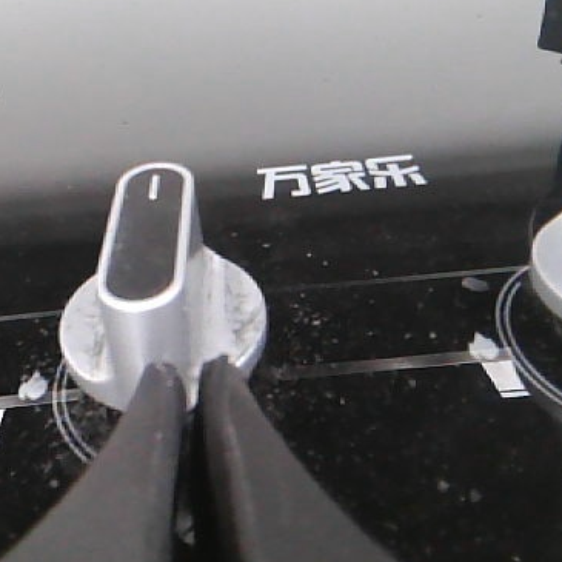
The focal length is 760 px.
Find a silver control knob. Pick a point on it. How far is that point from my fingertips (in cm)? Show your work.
Where the fingertips would meet: at (189, 417), depth ≈ 11.6 cm
Silver control knob: at (165, 301), depth ≈ 13.5 cm
Ahead = object depth - fingertip depth = 13.5 - 11.6 = 1.9 cm
Right of the fingertips ≈ -0.4 cm
Down from the fingertips ≈ -1.5 cm
Total distance = sqrt(ahead^2 + right^2 + down^2) = sqrt(1.9^2 + (-0.4)^2 + (-1.5)^2) = 2.5 cm
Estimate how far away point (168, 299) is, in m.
0.136
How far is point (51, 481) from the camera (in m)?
0.155
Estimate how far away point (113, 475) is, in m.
0.080
